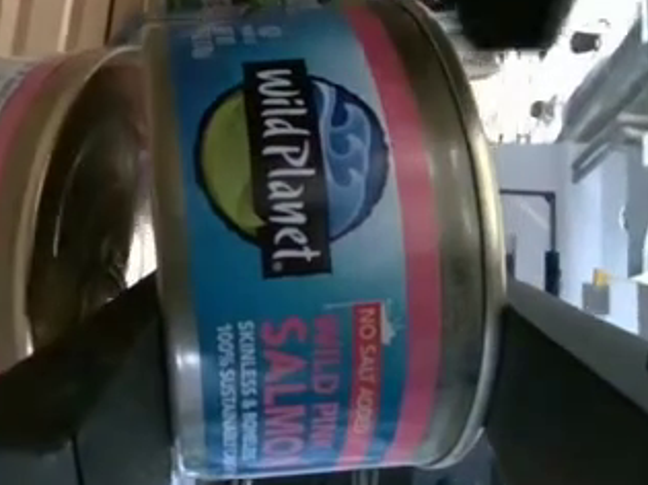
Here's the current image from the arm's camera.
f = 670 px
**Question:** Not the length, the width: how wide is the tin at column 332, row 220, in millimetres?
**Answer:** 45 mm

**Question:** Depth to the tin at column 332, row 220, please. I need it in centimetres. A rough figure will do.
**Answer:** 9 cm

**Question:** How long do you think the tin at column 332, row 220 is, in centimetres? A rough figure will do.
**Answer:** 7 cm

